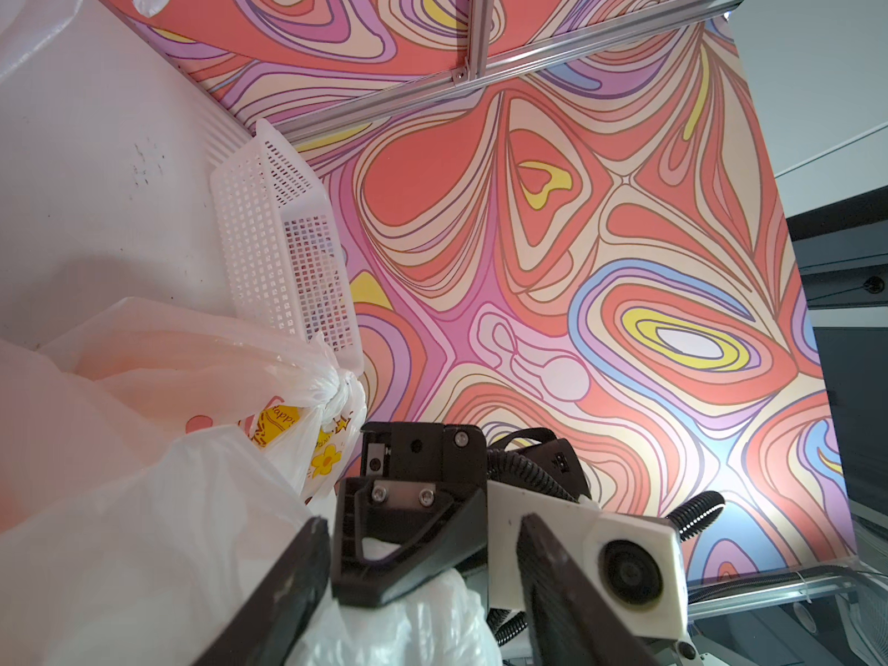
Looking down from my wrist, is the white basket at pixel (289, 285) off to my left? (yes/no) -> Yes.
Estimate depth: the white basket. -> 0.485 metres.
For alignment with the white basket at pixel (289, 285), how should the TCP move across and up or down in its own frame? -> Left by 0.173 metres / down by 0.086 metres.
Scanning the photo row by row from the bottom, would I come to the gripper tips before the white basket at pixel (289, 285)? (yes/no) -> Yes.
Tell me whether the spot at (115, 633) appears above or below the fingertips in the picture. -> Below.
